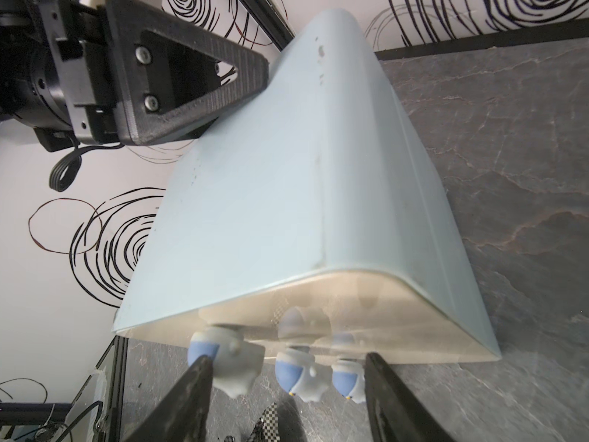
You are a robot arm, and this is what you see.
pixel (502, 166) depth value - 194mm
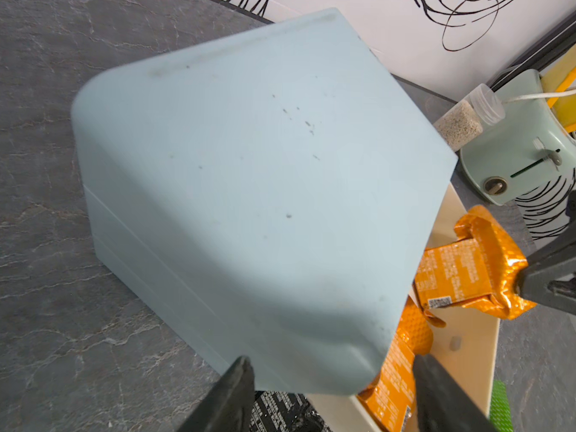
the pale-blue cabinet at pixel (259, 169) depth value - 109mm
